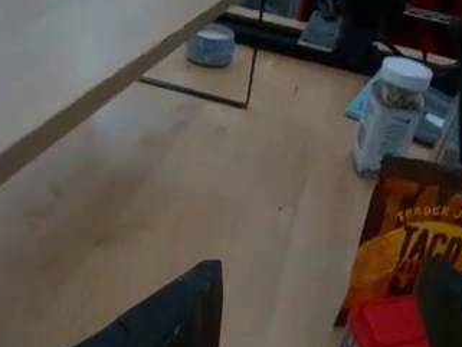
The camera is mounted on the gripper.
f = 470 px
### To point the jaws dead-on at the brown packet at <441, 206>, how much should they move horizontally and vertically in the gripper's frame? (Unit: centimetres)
Right 7.7cm, down 3.3cm

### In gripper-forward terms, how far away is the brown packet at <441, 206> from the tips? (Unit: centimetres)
Approximately 14.2cm

